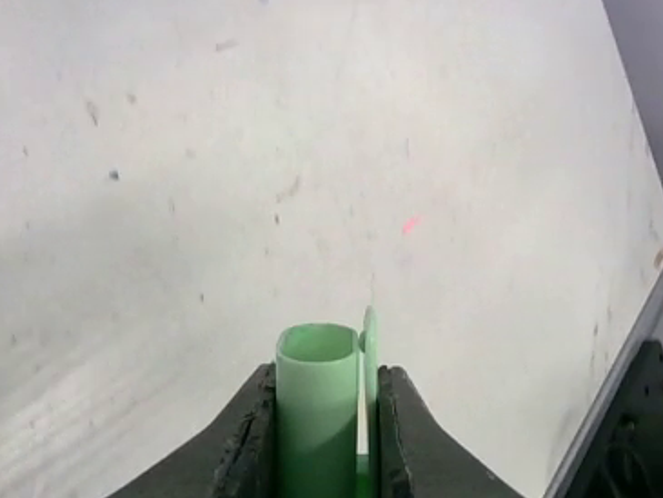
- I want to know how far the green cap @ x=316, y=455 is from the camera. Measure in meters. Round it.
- 0.12 meters.
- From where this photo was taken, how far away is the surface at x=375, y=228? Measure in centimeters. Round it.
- 31 centimeters.
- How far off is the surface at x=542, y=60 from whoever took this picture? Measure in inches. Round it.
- 18 inches.
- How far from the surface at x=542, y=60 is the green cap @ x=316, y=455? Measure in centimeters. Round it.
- 40 centimeters.
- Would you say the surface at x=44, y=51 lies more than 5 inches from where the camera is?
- Yes.
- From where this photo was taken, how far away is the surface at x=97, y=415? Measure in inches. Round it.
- 8 inches.
